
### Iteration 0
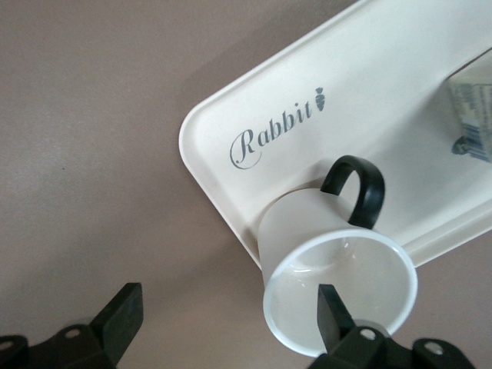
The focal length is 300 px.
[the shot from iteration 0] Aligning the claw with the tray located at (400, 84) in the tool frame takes 124 mm right and 134 mm up.

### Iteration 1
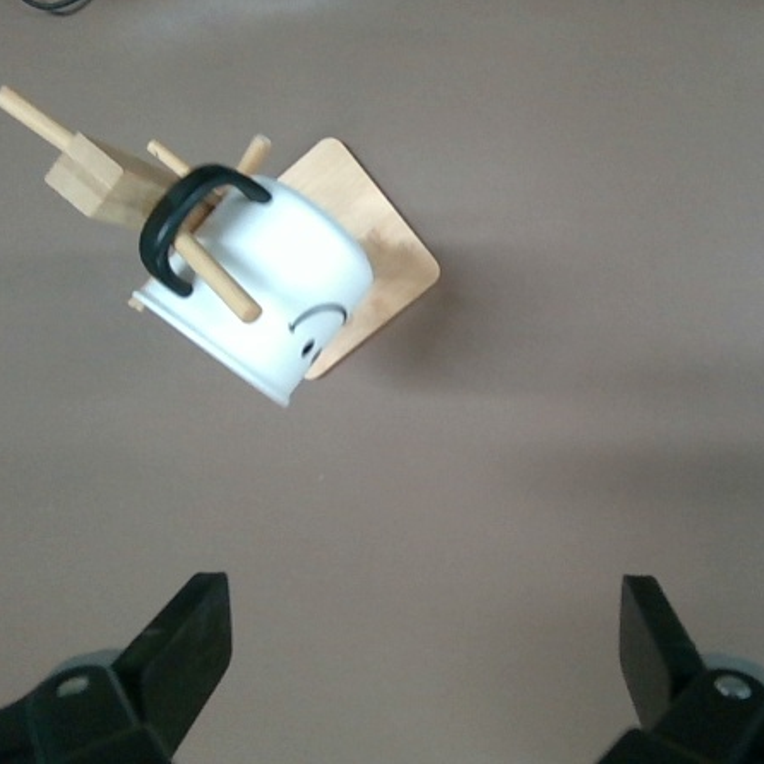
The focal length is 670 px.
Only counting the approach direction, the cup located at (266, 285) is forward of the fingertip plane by 159 mm.
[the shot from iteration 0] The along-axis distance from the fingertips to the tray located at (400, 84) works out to 71 mm.
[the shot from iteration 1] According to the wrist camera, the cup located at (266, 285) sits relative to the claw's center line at 84 mm up.
